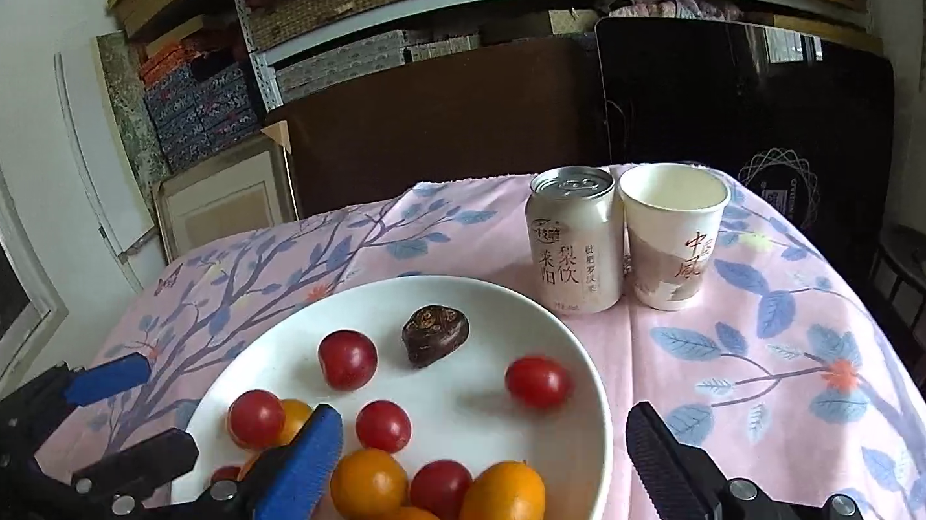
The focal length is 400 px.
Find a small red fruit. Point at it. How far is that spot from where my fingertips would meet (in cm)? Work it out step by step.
Where the fingertips would meet: pixel (489, 411), depth ≈ 12.9 cm
Small red fruit: pixel (539, 382), depth ≈ 19.5 cm
Ahead = object depth − fingertip depth = 19.5 − 12.9 = 6.6 cm
Right of the fingertips ≈ 2.5 cm
Down from the fingertips ≈ 0.4 cm
Straight-line distance = √(ahead² + right² + down²) = √(6.6² + 2.5² + 0.4²) = 7.1 cm
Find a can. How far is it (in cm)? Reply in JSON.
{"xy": [572, 242], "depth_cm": 23.4}
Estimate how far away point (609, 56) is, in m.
0.741
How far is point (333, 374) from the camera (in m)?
0.228
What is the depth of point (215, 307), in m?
0.379
